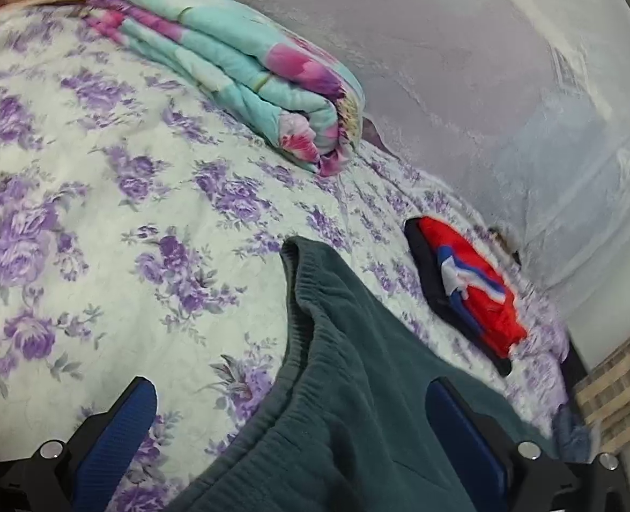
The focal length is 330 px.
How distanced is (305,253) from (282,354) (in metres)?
0.074

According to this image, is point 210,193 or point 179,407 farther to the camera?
point 210,193

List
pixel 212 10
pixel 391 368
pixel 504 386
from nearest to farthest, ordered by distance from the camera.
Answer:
1. pixel 391 368
2. pixel 212 10
3. pixel 504 386

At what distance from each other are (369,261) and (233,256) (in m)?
0.193

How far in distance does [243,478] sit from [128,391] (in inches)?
1.93

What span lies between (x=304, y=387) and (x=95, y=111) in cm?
22.3

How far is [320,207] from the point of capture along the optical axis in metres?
0.310

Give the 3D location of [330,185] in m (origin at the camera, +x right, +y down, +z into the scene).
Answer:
(0.018, -0.081, 0.371)

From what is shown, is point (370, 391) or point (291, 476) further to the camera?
point (370, 391)

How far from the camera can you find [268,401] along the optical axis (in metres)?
0.130

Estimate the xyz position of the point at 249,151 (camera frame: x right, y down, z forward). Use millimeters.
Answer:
(-62, -103, 308)

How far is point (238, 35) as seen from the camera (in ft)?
1.047

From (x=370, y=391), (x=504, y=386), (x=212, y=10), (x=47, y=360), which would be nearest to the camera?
(x=47, y=360)

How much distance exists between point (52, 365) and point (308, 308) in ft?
0.420

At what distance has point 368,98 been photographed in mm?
713

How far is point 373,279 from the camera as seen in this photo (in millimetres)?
325

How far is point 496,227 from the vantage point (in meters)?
0.801

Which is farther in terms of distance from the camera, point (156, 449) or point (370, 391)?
point (370, 391)

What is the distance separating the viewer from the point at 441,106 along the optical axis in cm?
69.5

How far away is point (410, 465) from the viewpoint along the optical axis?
0.163m

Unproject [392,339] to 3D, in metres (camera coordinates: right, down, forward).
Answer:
(0.062, 0.065, 0.251)

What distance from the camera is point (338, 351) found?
0.160 metres

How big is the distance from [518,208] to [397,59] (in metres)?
0.488
